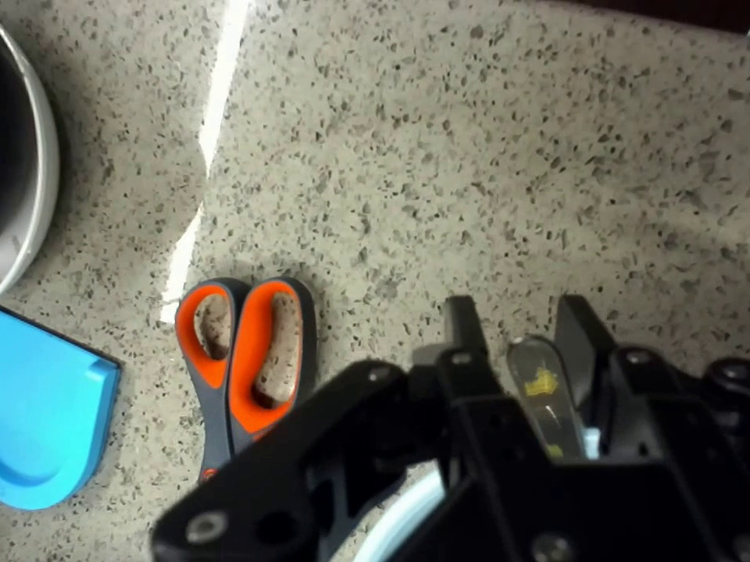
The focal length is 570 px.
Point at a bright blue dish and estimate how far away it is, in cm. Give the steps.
Location: (31, 414)
Edge pixels: (7, 505), (43, 327)
Size in pixels = √((43 − 7)² + (505 − 327)²) = 182 px
Real size ≈ 10.4 cm
Depth = focal length × real size / size in pixels = 570 × 10.4 / 182 = 32.6 cm
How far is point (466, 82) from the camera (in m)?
0.242
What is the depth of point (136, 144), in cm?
29.6
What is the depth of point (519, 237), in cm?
23.9
